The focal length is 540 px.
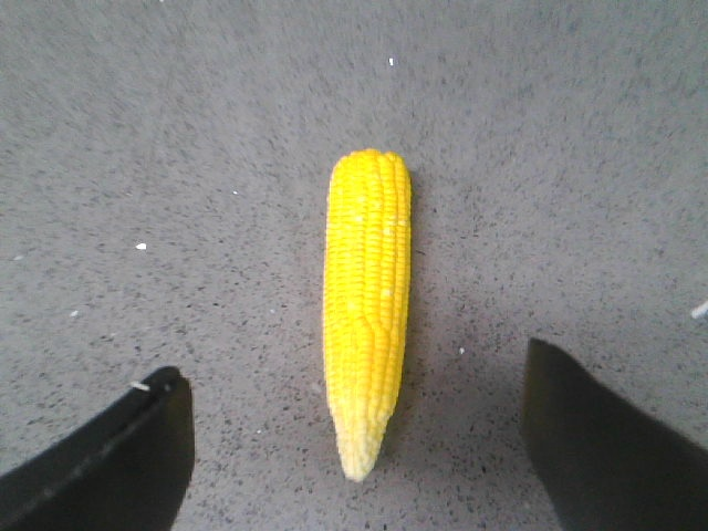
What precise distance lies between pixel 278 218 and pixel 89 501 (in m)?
0.288

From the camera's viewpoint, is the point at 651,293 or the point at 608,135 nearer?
the point at 651,293

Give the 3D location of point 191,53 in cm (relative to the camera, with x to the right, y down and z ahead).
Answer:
(-12.1, -15.1, 41.7)

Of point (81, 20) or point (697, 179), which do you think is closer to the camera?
point (697, 179)

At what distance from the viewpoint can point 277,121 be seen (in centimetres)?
38.9

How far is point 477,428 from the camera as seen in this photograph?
11.86 inches

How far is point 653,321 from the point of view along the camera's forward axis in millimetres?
328

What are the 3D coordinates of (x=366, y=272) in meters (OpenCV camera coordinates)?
(0.009, 0.011, 0.290)

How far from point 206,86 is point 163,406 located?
347 millimetres

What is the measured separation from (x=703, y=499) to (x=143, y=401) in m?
0.084

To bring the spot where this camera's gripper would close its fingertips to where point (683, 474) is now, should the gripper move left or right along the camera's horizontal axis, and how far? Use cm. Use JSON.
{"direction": "right", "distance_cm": 4.0}

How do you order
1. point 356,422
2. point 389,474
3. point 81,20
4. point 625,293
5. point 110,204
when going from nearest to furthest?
point 356,422
point 389,474
point 625,293
point 110,204
point 81,20

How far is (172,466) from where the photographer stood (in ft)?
0.338

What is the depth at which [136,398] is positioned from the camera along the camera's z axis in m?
0.097

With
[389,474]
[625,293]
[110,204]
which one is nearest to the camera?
[389,474]

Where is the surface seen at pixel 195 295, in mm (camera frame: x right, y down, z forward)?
(-95, 26, 333)

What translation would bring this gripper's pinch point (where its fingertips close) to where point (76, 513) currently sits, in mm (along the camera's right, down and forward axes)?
(-39, 2, -45)

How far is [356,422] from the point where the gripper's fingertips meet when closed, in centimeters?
16.3

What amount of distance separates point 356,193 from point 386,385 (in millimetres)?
108

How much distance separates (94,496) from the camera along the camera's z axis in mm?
76

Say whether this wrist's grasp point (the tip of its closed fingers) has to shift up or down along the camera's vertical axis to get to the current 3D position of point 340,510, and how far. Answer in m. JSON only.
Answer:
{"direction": "down", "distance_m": 0.102}

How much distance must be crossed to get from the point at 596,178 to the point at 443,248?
0.119 metres

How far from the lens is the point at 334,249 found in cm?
30.4

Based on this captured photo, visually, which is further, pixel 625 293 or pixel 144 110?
pixel 144 110

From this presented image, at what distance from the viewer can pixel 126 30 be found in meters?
0.427

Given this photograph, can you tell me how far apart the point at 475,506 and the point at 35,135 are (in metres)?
0.368

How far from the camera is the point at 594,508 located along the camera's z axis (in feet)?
0.290
